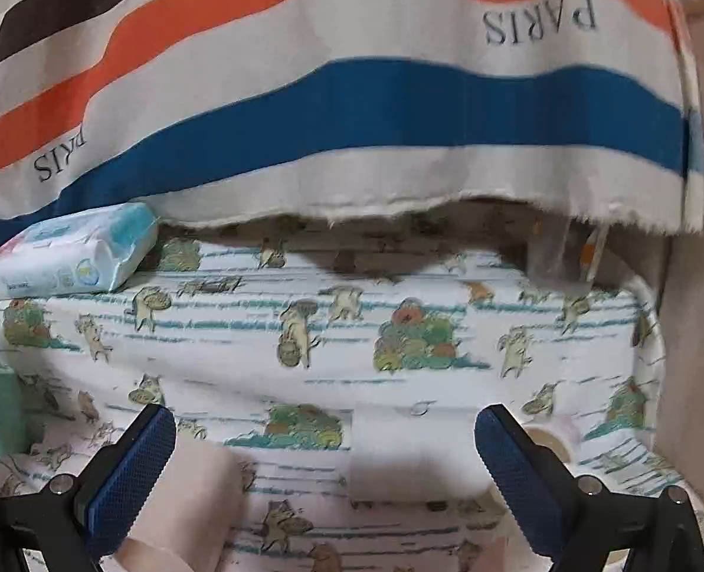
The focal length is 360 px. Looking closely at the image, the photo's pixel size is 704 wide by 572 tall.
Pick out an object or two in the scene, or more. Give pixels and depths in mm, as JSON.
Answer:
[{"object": "cat-print cloth", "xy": [444, 317], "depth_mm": 290}]

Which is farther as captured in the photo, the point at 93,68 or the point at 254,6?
the point at 93,68

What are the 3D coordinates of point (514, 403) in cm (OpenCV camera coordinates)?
(16.1, 11.2, 31.6)

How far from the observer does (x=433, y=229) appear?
0.42 m

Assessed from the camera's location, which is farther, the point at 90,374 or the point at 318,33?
the point at 90,374

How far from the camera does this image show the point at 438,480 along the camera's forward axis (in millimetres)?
223

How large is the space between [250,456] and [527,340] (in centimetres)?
27.3

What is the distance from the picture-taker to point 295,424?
312 millimetres

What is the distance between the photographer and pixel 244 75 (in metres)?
0.25

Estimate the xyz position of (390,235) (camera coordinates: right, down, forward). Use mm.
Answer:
(43, -55, 397)

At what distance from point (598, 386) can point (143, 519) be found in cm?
43.0

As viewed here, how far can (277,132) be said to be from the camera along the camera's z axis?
0.27 metres

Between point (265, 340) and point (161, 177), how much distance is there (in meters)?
0.19

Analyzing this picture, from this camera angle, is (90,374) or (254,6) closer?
(254,6)

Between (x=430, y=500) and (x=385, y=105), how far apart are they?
0.933 ft

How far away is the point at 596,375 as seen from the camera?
320mm

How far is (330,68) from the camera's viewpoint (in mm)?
211

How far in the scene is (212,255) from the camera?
13.89 inches
